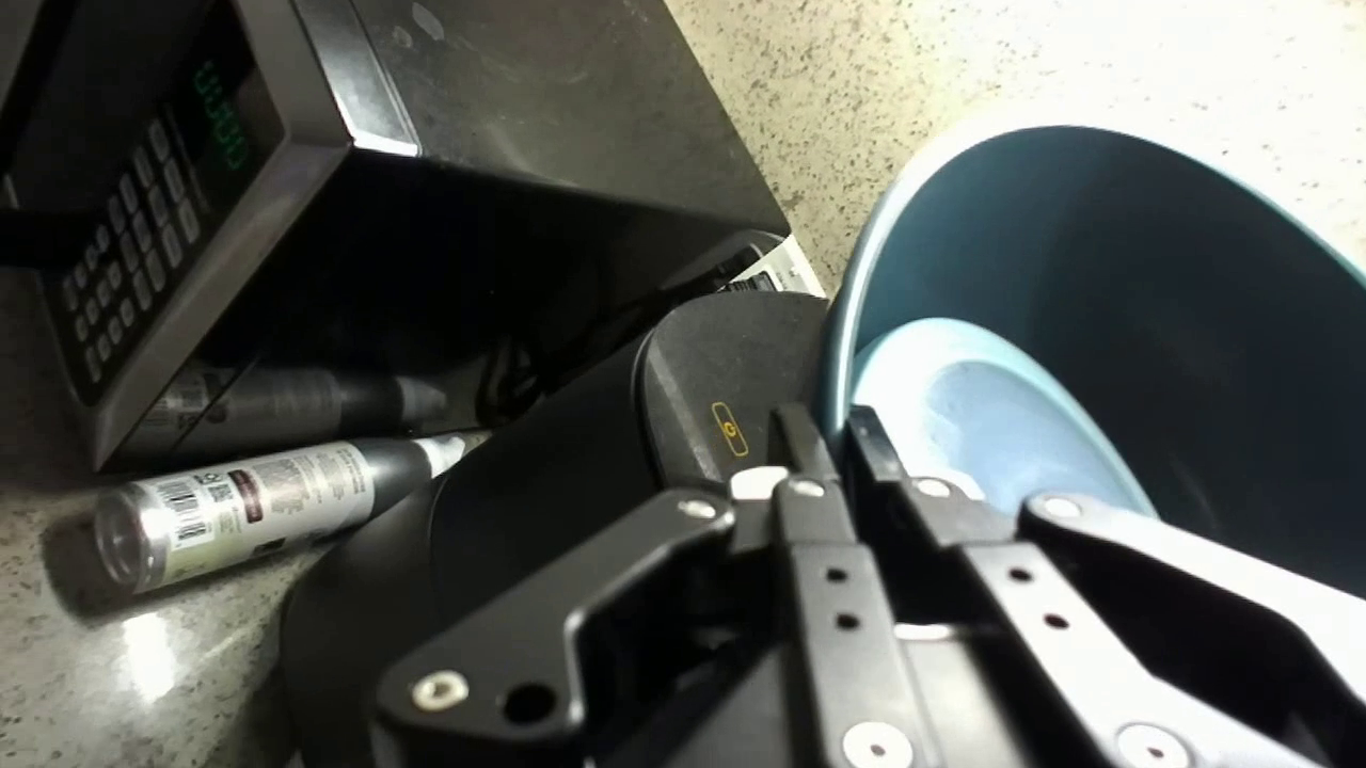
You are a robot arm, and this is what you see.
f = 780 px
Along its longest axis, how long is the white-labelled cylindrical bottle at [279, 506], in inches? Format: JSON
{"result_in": 8.6}
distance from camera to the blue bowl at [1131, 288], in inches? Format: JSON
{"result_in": 9.2}
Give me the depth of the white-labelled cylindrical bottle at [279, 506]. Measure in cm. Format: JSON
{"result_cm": 40.8}
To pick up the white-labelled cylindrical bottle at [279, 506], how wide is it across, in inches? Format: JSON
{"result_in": 2.0}
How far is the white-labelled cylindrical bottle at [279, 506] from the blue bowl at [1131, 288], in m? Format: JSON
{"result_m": 0.398}
